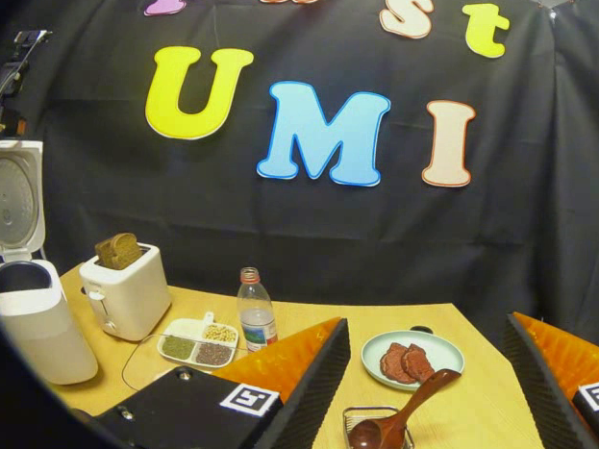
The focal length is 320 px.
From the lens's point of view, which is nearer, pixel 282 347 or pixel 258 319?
pixel 282 347

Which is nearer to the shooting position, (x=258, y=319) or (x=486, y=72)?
(x=258, y=319)

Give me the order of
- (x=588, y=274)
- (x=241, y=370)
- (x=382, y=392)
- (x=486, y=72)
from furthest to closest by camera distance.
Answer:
(x=486, y=72), (x=588, y=274), (x=382, y=392), (x=241, y=370)

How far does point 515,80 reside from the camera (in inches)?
28.03

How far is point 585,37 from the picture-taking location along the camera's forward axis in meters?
0.510

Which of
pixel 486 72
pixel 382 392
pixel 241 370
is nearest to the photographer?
pixel 241 370

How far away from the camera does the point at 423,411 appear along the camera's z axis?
37.6cm

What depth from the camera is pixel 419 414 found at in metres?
0.368

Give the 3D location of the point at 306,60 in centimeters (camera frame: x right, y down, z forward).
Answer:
(-2.0, -51.1, 76.7)

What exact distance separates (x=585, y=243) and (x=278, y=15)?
1.200 m

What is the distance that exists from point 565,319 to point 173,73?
55.85 inches

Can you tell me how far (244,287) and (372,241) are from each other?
0.467 metres

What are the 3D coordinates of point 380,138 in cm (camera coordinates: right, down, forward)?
(21.1, -26.3, 79.1)

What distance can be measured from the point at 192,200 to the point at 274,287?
36.1 centimetres

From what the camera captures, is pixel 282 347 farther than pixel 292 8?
No

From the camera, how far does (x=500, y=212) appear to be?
2.592 ft

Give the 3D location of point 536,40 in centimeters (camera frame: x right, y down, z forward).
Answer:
(78.1, -76.2, 67.4)

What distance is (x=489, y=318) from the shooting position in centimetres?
81.0

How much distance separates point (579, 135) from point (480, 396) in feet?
2.888

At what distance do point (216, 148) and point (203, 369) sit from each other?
24.52 inches

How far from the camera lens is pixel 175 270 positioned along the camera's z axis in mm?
913

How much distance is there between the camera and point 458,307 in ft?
2.781

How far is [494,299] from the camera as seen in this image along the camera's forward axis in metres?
0.808
